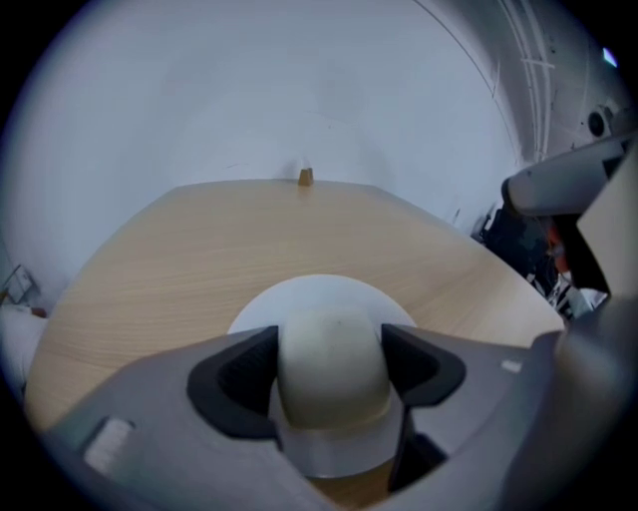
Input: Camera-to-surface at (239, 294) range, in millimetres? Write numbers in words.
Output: one hundred thirty-two millimetres
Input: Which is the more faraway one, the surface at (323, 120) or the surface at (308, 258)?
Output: the surface at (323, 120)
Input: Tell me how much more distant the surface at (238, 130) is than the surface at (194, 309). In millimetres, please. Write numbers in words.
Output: two hundred ninety-nine millimetres
